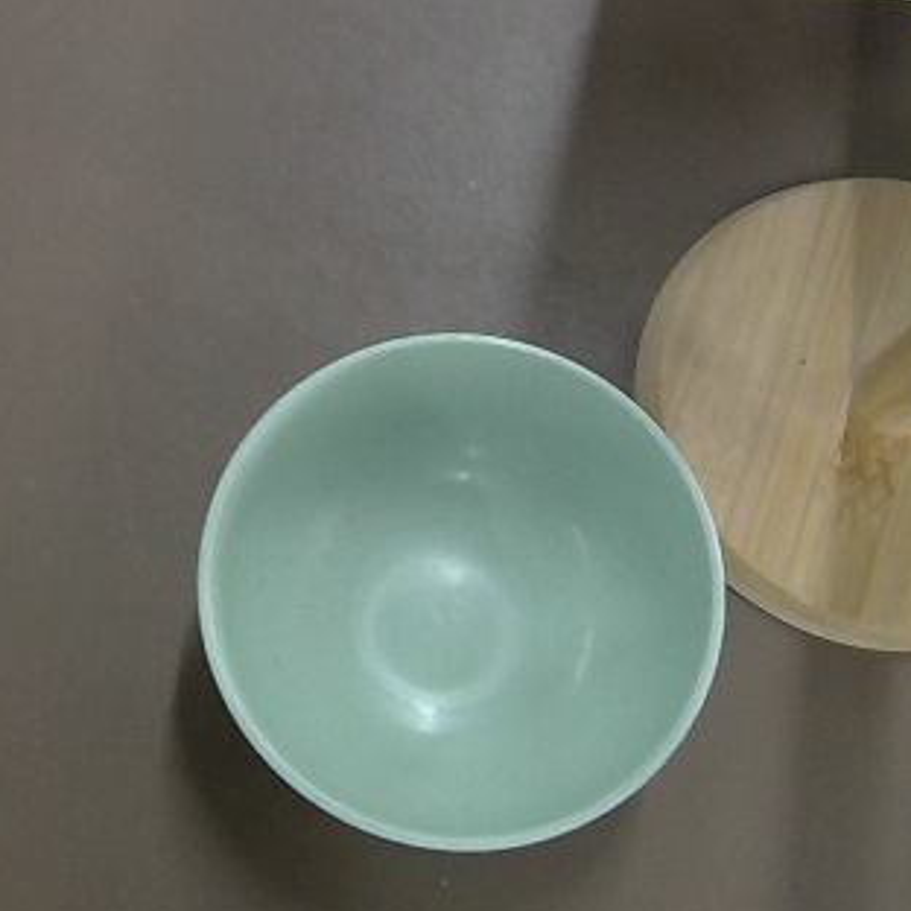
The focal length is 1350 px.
The pale green bowl has a depth from the camera of 15.3 in.
In camera coordinates, the wooden stand at 880,372 has a depth of 15.2 in.
The pale green bowl is roughly 5.2 in across.
